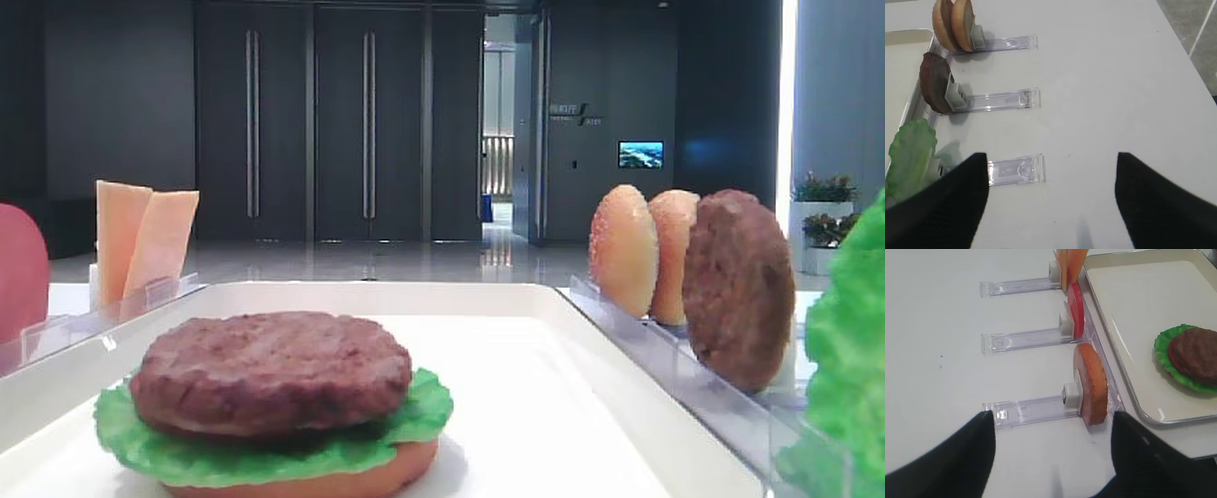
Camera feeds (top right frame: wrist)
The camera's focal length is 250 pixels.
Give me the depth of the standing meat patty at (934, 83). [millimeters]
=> about 347 millimeters
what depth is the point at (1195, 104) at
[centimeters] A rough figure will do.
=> about 39 centimeters
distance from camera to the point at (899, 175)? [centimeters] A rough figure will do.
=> about 25 centimeters
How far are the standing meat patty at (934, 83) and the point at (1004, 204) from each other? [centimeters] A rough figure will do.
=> about 19 centimeters
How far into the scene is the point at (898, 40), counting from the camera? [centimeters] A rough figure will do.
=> about 52 centimeters
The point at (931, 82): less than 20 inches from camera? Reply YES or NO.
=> YES
